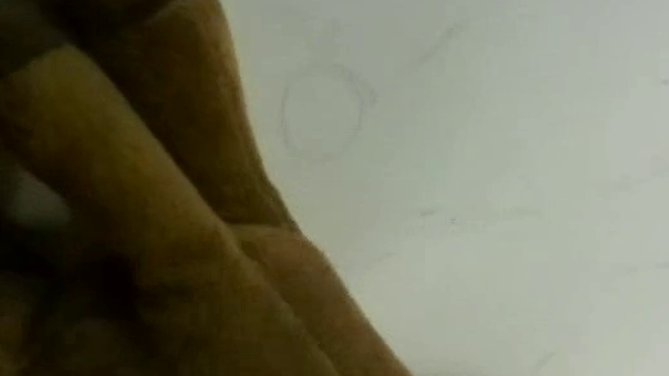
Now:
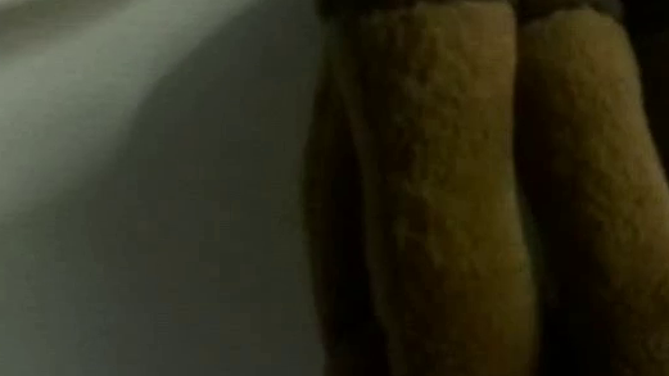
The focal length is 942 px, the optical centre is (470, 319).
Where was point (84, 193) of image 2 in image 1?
out of view
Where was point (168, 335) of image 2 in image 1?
out of view
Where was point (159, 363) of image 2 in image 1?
out of view
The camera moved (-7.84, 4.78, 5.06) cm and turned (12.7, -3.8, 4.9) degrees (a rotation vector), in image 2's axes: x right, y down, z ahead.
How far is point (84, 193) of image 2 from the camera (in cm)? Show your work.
Match in image 1: out of view, so can't triangulate
Estimated depth ≈ 19.0 cm
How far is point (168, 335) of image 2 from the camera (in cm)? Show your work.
Match in image 1: out of view, so can't triangulate
Estimated depth ≈ 19.8 cm
